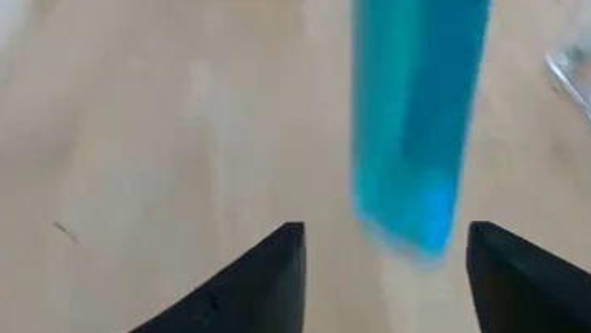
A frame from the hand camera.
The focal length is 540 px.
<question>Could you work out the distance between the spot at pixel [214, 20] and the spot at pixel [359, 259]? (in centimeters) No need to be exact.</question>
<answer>approximately 20 centimeters</answer>
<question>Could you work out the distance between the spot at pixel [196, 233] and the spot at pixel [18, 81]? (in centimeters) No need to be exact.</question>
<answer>approximately 14 centimeters</answer>
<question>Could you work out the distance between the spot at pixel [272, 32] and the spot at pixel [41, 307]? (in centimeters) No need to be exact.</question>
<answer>approximately 21 centimeters</answer>
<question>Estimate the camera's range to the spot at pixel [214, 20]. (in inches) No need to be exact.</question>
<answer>approximately 14 inches</answer>
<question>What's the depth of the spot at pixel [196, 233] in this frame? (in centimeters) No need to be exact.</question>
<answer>approximately 23 centimeters</answer>
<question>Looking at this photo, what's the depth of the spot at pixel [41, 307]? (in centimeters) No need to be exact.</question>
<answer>approximately 20 centimeters</answer>
